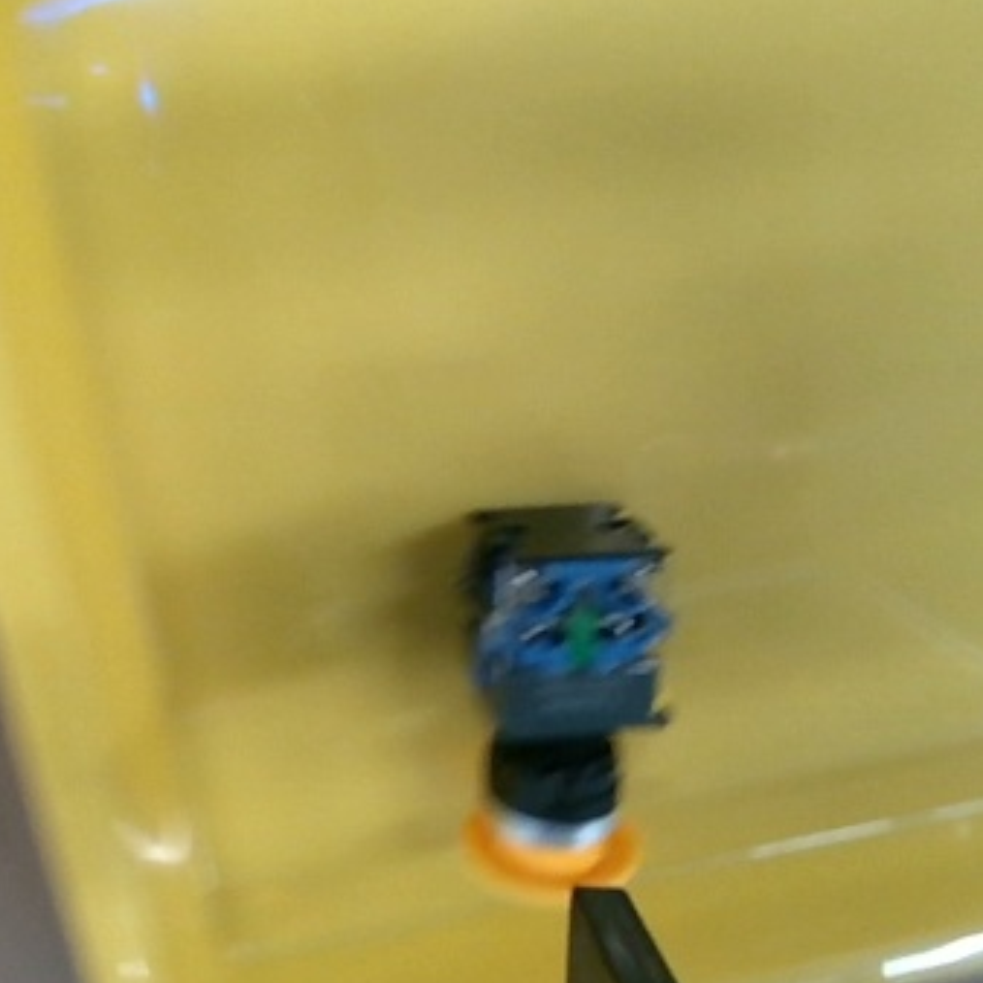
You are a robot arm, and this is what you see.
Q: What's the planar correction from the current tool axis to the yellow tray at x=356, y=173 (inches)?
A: The gripper should go 0.7 inches right and 4.5 inches up.
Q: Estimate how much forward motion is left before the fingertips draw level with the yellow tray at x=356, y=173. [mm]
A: 59 millimetres ahead.
